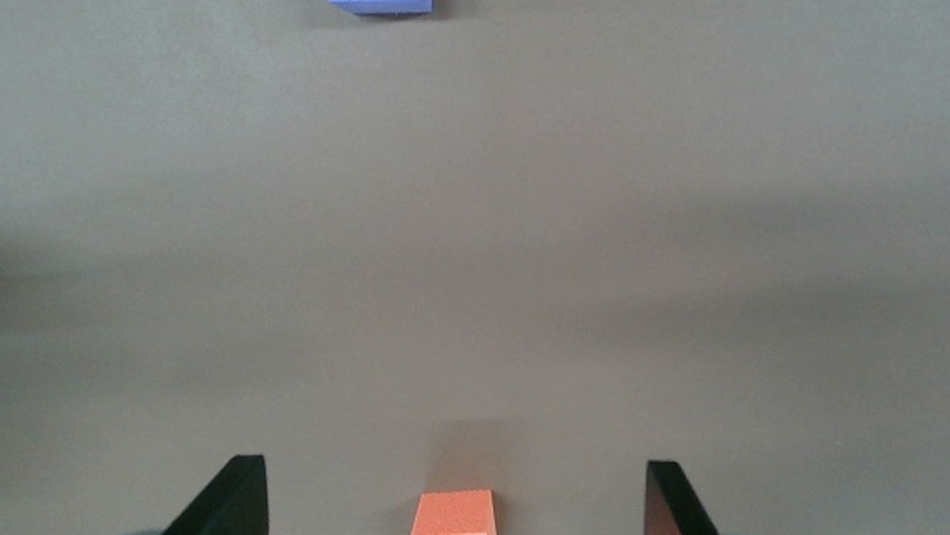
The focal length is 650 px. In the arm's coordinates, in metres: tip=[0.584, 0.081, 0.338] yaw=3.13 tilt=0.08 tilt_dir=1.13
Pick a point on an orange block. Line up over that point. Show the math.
Orange block: at (454, 530)
Where the gripper would land: (500, 232)
Offset right in the picture: about -0.037 m
Offset up in the picture: about -0.226 m
Picture right, in the arm's axes = (cos(yaw), sin(yaw)) = (cos(3.13), sin(3.13)) = (-1.000, 0.012)
Picture up, in the arm's axes = (-sin(yaw), cos(yaw)) = (-0.012, -1.000)
Move = offset right * picture right + offset up * picture up = -0.037 * (-1.000, 0.012) + (-0.226) * (-0.012, -1.000) = (0.040, 0.226) m
Goal = tip + move = (0.584, 0.081) + (0.040, 0.226) = (0.624, 0.307) m
Length of the move = sqrt(0.040^2 + 0.226^2) = 0.230 m
Lined up already (within 0.02 m)? 0.230 >= 0.02, so no
